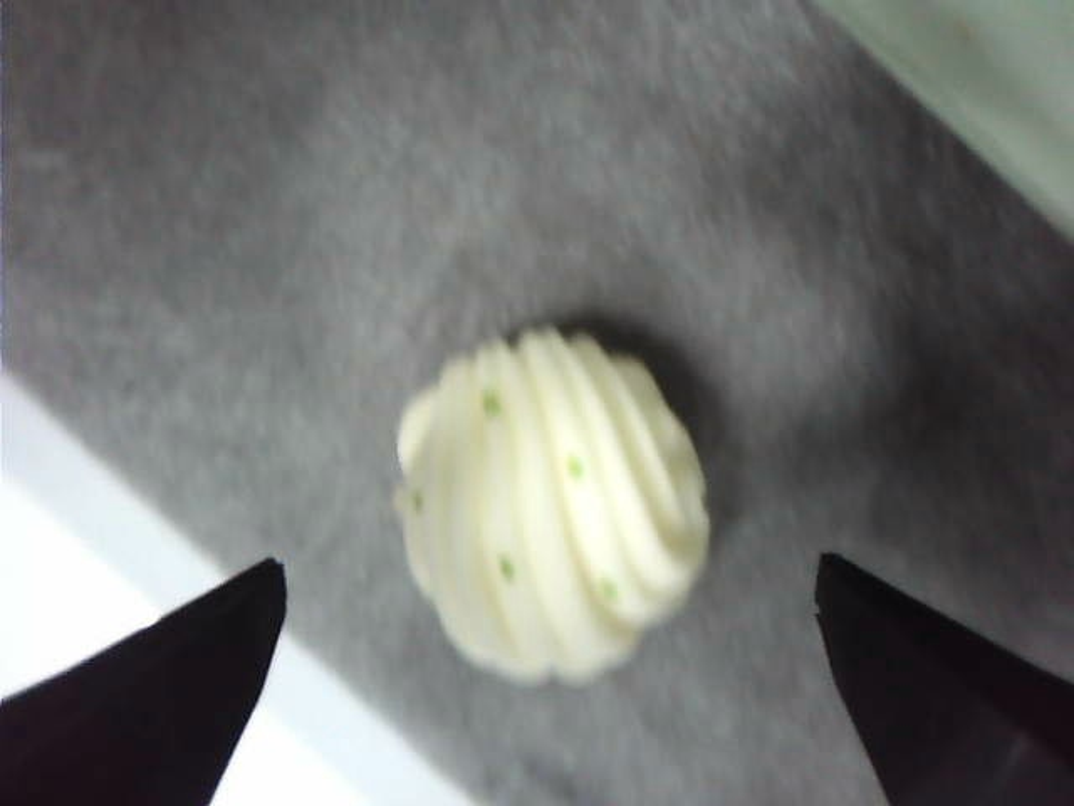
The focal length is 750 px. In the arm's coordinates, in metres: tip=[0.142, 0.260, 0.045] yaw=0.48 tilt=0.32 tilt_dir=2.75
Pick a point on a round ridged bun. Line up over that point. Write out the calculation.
Round ridged bun: at (554, 506)
Going straight down, the gripper lands at: (556, 582)
Offset right in the image ~ -0.001 m
Offset up in the image ~ 0.014 m
Image right, in the arm's axes = (cos(yaw), sin(yaw)) = (cos(0.48), sin(0.48)) = (0.887, 0.462)
Image up, in the arm's axes = (-sin(yaw), cos(yaw)) = (-0.462, 0.887)
Move = offset right * image right + offset up * image up = -0.001 * (0.887, 0.462) + 0.014 * (-0.462, 0.887) = (-0.007, 0.012) m
New position = tip + move = (0.142, 0.260) + (-0.007, 0.012) = (0.135, 0.272) m
Distance to move = sqrt((-0.007)**2 + 0.012**2) = 0.014 m
Lined up already (within 0.02 m)? 0.014 < 0.02, so yes
